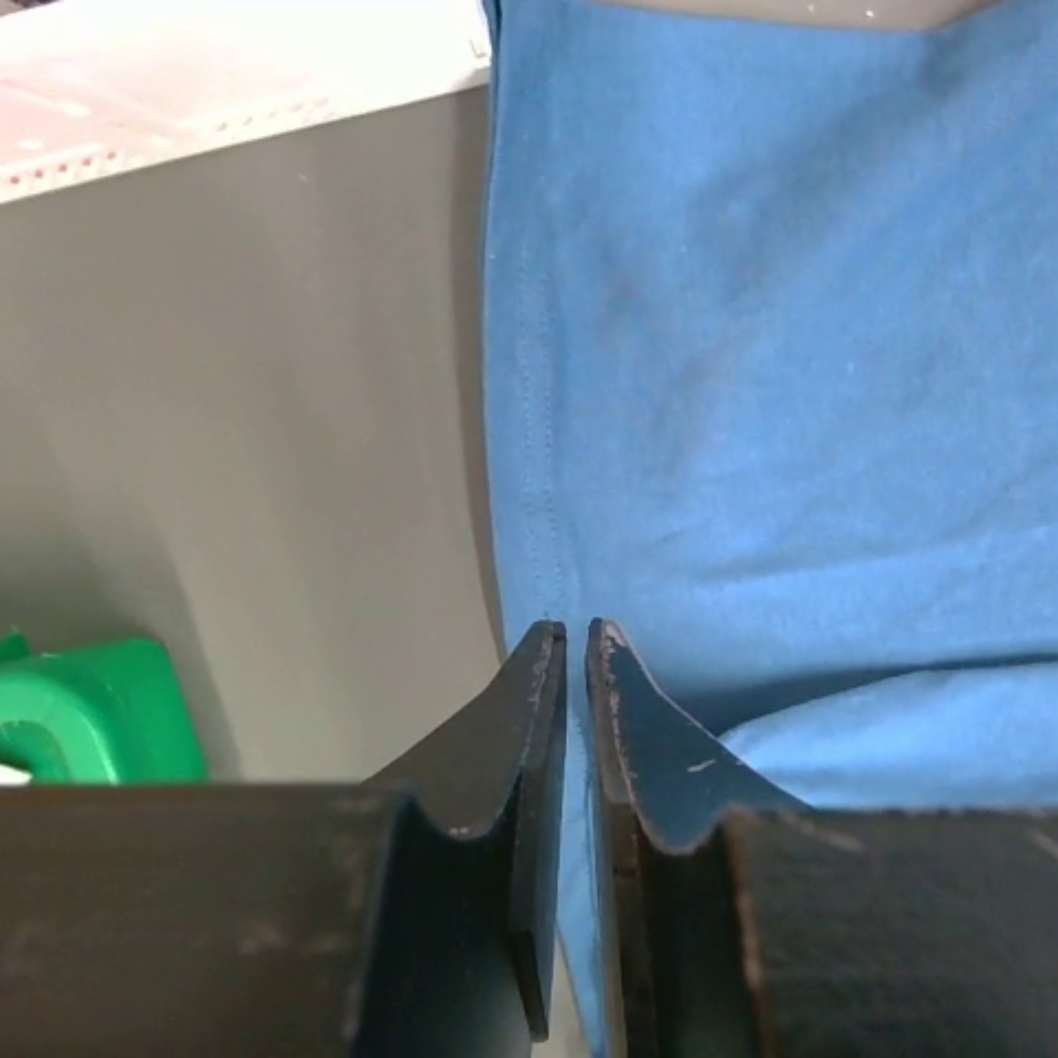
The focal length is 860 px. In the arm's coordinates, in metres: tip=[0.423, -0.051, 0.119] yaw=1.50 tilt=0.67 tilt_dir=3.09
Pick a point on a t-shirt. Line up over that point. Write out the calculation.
T-shirt: pixel (843, 333)
Spot straight below the gripper: (583, 529)
Offset right in the image ≈ 0.069 m
Offset up in the image ≈ 0.054 m
Image right, in the arm's axes = (cos(yaw), sin(yaw)) = (cos(1.50), sin(1.50)) = (0.071, 0.997)
Image up, in the arm's axes = (-sin(yaw), cos(yaw)) = (-0.997, 0.071)
Move = offset right × image right + offset up × image up = 0.069 × (0.071, 0.997) + 0.054 × (-0.997, 0.071) = (-0.049, 0.073) m
Goal = tip + move = (0.423, -0.051) + (-0.049, 0.073) = (0.374, 0.022) m
Length of the move = √((-0.049)² + 0.073²) = 0.088 m
Lined up before the move (within 0.02 m)? 0.088 ≥ 0.02, so no
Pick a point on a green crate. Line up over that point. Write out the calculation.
Green crate: pixel (49, 706)
Spot straight below the gripper: (583, 529)
Offset right in the image ≈ -0.121 m
Offset up in the image ≈ -0.030 m
Image right, in the arm's axes = (cos(yaw), sin(yaw)) = (cos(1.50), sin(1.50)) = (0.071, 0.997)
Image up, in the arm's axes = (-sin(yaw), cos(yaw)) = (-0.997, 0.071)
Move = offset right × image right + offset up × image up = -0.121 × (0.071, 0.997) + (-0.030) × (-0.997, 0.071) = (0.021, -0.123) m
Goal = tip + move = (0.423, -0.051) + (0.021, -0.123) = (0.444, -0.174) m
Length of the move = √(0.021² + (-0.123)²) = 0.125 m
Lined up before the move (within 0.02 m)? 0.125 ≥ 0.02, so no
